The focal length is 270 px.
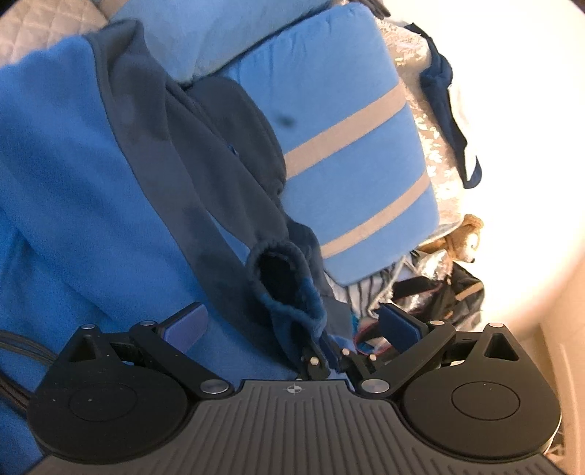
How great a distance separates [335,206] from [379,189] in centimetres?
9.2

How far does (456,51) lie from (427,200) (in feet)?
1.55

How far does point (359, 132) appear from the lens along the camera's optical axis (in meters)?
0.40

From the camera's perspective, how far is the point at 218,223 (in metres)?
0.32

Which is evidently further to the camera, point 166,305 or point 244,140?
point 244,140

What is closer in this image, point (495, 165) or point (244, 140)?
point (244, 140)

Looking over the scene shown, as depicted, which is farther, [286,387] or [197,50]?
[197,50]

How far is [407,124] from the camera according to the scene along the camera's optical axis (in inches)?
16.97

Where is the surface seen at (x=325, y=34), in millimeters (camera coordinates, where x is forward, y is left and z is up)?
(302, -45, 295)

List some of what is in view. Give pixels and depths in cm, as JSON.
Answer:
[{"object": "small brown teddy bear", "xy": [461, 239], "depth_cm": 88.9}]

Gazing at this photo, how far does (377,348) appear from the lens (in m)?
0.60

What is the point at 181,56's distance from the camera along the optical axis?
0.850 feet

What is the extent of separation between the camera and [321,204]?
0.48 meters

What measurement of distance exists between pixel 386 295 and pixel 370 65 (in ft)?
1.72

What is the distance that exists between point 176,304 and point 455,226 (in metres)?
0.85

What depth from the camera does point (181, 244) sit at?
8.92 inches

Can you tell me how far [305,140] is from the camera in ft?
1.28

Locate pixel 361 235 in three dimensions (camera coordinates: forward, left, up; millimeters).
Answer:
(552, -140, 11)
